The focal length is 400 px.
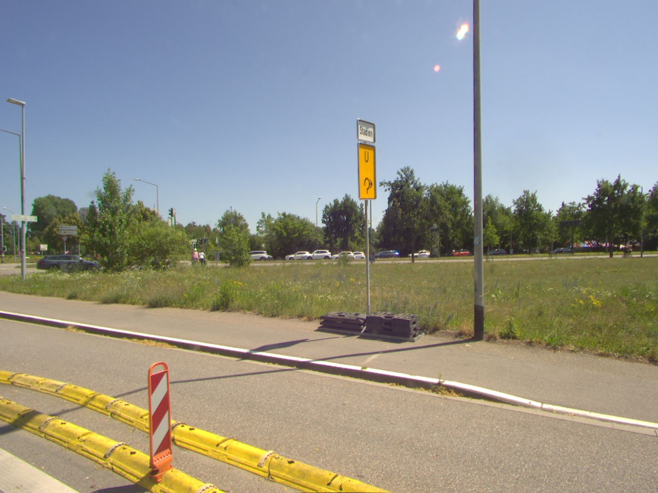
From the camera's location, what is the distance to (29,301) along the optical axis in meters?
12.6

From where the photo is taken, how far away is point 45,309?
428 inches

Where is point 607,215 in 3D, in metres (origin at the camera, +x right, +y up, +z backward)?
(35.95, 3.86, -51.13)

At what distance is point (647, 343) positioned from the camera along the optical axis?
564 centimetres

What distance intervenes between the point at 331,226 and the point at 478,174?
214 ft

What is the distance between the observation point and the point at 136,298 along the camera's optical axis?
11664mm

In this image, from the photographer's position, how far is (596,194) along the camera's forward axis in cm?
5404

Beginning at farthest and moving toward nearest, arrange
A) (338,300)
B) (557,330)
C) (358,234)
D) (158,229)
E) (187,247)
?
(358,234) → (187,247) → (158,229) → (338,300) → (557,330)

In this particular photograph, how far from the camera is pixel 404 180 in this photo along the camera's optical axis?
1815 inches

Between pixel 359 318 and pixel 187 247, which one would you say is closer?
pixel 359 318

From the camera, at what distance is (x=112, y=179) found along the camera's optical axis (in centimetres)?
2486

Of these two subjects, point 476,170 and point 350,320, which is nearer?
point 476,170

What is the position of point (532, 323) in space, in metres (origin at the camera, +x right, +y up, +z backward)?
(3.53, -1.28, -6.87)

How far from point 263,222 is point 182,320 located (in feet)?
209

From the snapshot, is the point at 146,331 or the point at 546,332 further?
the point at 146,331

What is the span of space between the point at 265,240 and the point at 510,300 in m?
63.5

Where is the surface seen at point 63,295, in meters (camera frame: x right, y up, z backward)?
(-8.92, -1.59, -13.84)

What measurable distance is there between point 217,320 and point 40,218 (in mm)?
15674

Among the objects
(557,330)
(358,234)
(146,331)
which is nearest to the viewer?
(557,330)

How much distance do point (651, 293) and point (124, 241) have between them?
2536 cm

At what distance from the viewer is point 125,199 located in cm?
2596

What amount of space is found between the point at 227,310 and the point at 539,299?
26.4 ft

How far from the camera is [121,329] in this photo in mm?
8033
